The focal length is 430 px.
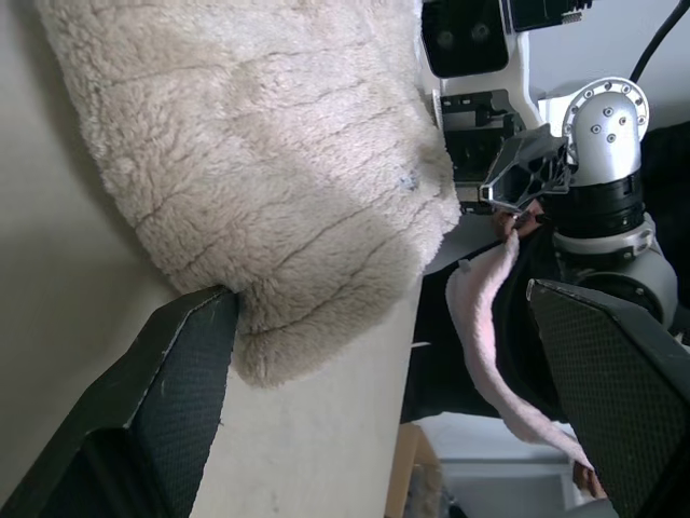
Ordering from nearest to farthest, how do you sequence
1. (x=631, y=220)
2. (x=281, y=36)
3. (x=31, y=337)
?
(x=31, y=337) → (x=281, y=36) → (x=631, y=220)

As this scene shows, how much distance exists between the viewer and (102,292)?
0.09m

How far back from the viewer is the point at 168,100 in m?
0.08

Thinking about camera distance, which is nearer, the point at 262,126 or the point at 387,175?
the point at 262,126

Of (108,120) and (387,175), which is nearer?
(108,120)

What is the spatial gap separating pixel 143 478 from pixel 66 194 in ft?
0.19

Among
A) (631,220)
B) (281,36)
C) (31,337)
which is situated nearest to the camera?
(31,337)

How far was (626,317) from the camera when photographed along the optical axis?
0.07 m

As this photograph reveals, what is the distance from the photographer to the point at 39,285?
7.9 centimetres

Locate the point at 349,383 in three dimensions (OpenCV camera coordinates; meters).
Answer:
(0.002, 0.053, 0.184)

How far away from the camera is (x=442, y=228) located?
0.525ft

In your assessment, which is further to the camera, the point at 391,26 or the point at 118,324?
the point at 391,26

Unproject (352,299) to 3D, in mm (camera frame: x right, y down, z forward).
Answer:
(2, 10, 110)

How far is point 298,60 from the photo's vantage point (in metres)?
0.11

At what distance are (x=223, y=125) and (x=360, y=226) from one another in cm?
4.4

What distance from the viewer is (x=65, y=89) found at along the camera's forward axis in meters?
0.08

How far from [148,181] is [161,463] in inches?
2.09

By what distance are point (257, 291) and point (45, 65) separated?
6.1 centimetres

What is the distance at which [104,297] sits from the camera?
87 millimetres

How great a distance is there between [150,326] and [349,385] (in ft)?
0.40

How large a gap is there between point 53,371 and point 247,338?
4.0 centimetres

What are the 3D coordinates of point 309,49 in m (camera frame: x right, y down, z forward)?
(-0.010, -0.057, 0.115)

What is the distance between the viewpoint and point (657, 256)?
0.28 m
